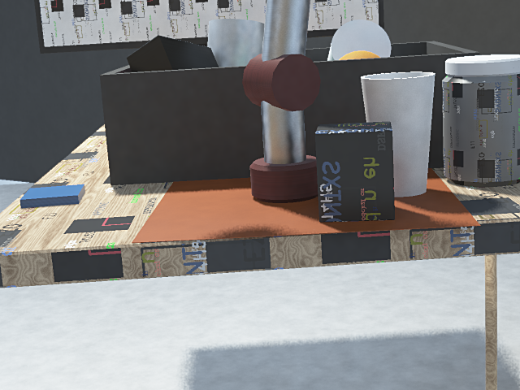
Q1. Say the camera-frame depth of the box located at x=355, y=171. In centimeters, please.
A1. 70.3 centimeters

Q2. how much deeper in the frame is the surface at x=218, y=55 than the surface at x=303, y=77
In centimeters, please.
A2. 30.8 centimeters

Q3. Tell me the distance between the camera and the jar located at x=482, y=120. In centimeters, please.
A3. 79.3 centimeters

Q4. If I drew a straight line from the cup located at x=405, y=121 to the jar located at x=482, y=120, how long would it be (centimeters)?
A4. 7.8 centimeters

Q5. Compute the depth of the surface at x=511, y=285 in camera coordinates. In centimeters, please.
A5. 299.8 centimeters

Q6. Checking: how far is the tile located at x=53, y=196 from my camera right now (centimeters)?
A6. 85.3 centimeters

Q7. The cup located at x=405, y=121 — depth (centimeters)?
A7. 76.9 centimeters

